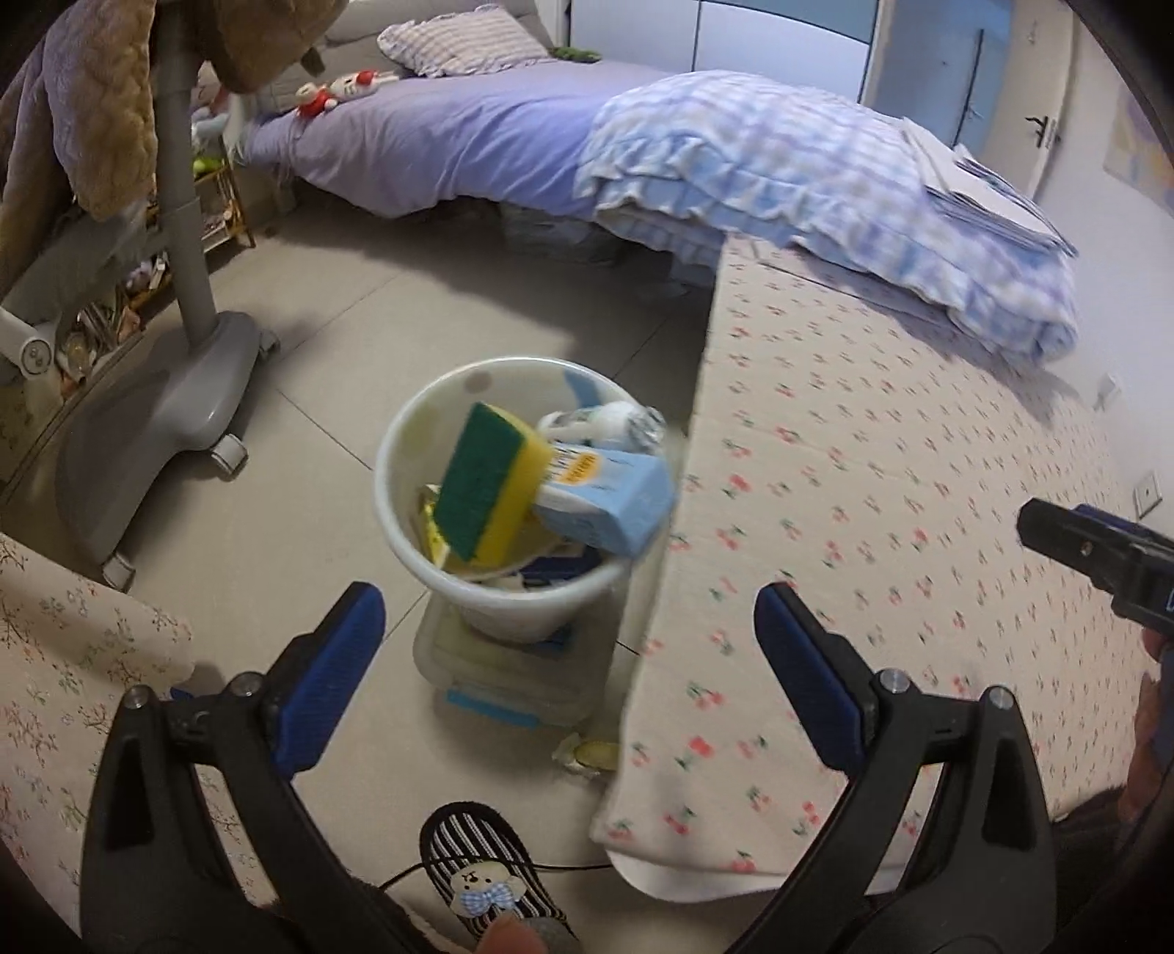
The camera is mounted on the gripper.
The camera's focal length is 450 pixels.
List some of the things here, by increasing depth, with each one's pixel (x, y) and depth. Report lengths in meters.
1. blue tissue pack: [615, 502], 0.228 m
2. green yellow sponge: [498, 464], 0.251 m
3. white bottle: [621, 425], 0.266 m
4. white bucket: [416, 449], 0.311 m
5. blue plaid quilt: [677, 164], 0.433 m
6. bed: [679, 164], 0.433 m

